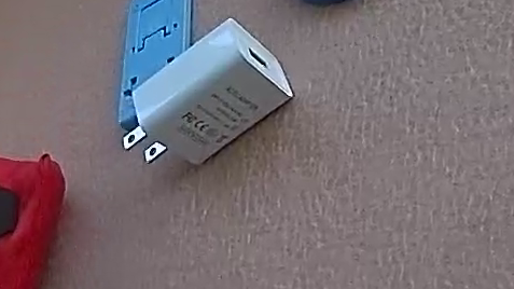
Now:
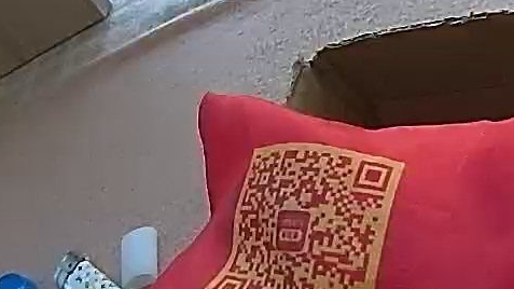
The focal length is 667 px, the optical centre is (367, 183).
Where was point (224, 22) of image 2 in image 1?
out of view
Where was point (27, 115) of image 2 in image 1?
out of view
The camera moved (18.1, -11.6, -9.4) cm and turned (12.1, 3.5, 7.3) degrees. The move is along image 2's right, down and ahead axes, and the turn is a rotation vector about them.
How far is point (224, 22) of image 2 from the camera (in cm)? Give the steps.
Same point in image 1: out of view, so can't triangulate
Estimated depth ≈ 39.9 cm
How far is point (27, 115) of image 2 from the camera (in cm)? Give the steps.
Same point in image 1: out of view, so can't triangulate
Estimated depth ≈ 46.9 cm
